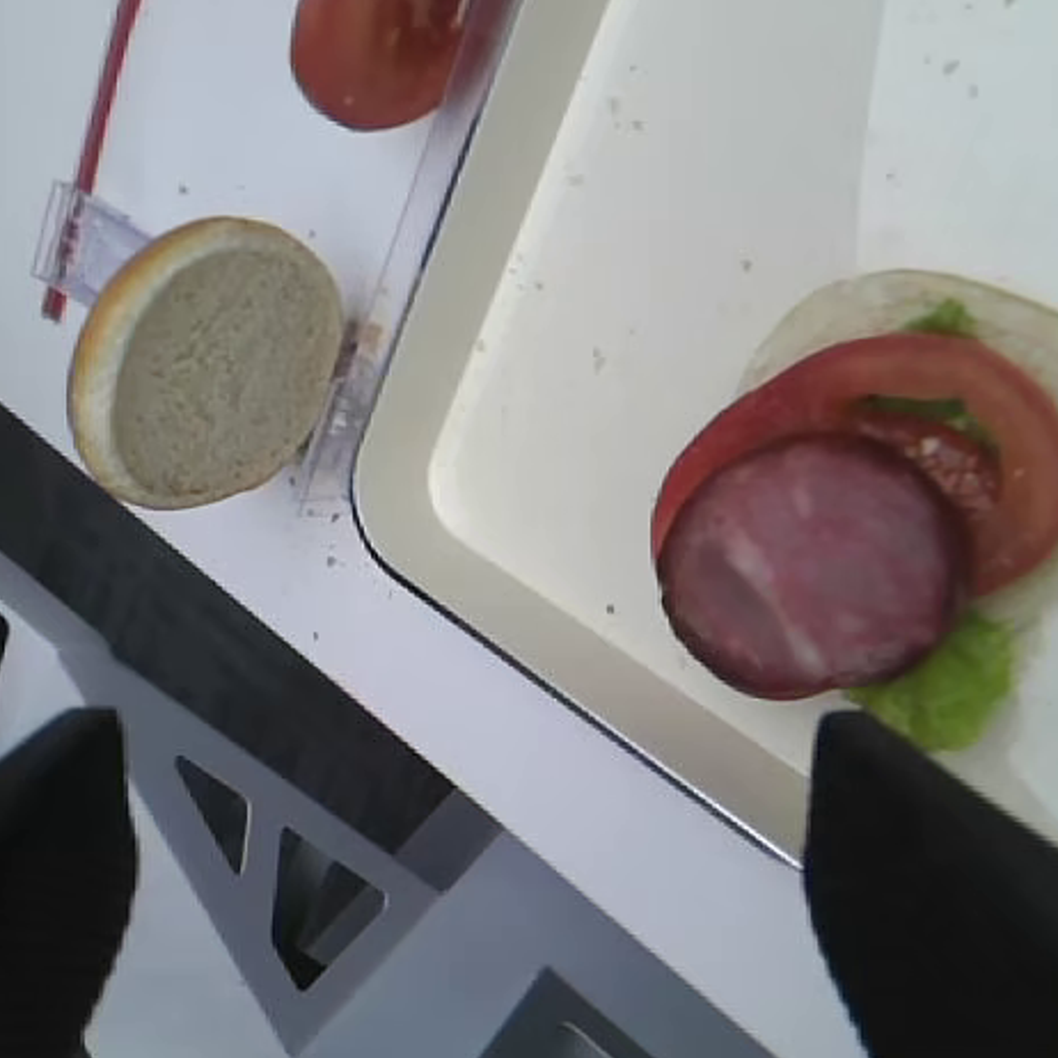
**Before the grasp: does the meat patty fit within a 0.03 metres grip aperture?**
No

**Need depth of the tomato slice from the camera. In m, please.**
Close to 0.223 metres.

